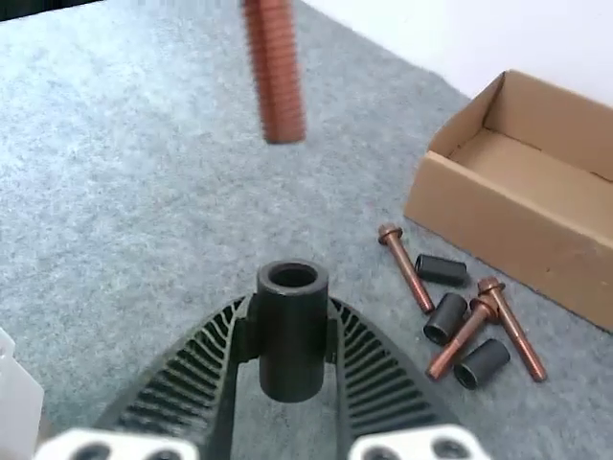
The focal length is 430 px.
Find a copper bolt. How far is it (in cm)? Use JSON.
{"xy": [390, 234], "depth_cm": 33.8}
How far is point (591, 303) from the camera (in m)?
0.31
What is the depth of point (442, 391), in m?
0.27
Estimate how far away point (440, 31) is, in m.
0.51
